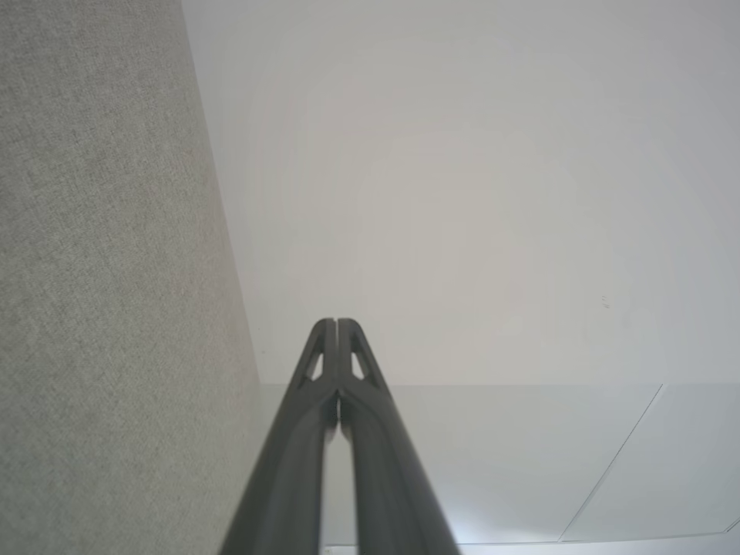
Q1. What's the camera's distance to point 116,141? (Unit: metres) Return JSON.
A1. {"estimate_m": 0.197}

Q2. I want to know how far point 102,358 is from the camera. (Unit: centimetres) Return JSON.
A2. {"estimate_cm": 18.7}

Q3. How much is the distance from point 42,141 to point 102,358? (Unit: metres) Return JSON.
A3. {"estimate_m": 0.109}

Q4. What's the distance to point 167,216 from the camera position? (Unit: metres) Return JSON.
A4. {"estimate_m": 0.254}

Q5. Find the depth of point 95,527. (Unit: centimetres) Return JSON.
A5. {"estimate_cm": 18.2}

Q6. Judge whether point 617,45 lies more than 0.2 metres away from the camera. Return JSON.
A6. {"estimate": true}

